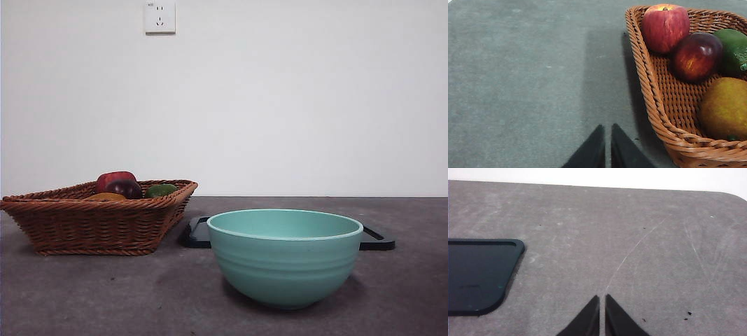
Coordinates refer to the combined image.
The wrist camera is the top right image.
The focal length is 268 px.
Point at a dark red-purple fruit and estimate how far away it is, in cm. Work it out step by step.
Location: (696, 56)
Opposite edges: (680, 79), (713, 34)
Size in pixels = sqrt((713 - 680)^2 + (79 - 34)^2) = 56 px
Physical size: about 6.9 cm
Depth = focal length * physical size / size in pixels = 268 * 6.9 / 56 = 33.0 cm
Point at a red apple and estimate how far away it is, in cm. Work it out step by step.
Location: (665, 27)
Opposite edges: (661, 4), (670, 51)
Size in pixels = sqrt((670 - 661)^2 + (51 - 4)^2) = 48 px
Physical size: about 7.0 cm
Depth = focal length * physical size / size in pixels = 268 * 7.0 / 48 = 39.1 cm
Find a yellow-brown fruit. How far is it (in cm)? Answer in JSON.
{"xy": [732, 107], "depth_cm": 25.1}
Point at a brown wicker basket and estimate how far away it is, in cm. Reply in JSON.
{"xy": [675, 129], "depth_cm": 20.4}
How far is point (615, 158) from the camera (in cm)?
9.9
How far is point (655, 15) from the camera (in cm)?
37.5
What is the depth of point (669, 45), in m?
0.374
